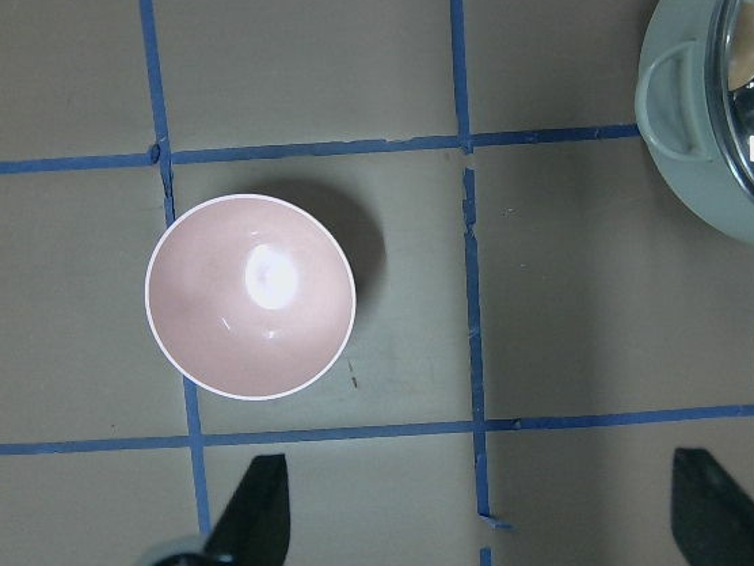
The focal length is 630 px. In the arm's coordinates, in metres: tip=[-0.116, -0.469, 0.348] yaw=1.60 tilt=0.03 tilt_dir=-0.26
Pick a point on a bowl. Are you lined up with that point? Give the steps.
Bowl: at (252, 295)
Going straight down, the gripper lands at: (445, 256)
Error right in the picture ≈ -0.155 m
Error up in the picture ≈ -0.028 m
Picture right, in the arm's axes = (cos(yaw), sin(yaw)) = (cos(1.60), sin(1.60)) = (-0.029, 1.000)
Picture up, in the arm's axes = (-sin(yaw), cos(yaw)) = (-1.000, -0.029)
Move = error right * picture right + error up * picture up = -0.155 * (-0.029, 1.000) + (-0.028) * (-1.000, -0.029) = (0.032, -0.154) m
Goal = tip + move = (-0.116, -0.469) + (0.032, -0.154) = (-0.084, -0.623) m
Length of the move = sqrt(0.032^2 + (-0.154)^2) = 0.157 m
Lined up (within 0.02 m)? 0.157 >= 0.02, so no
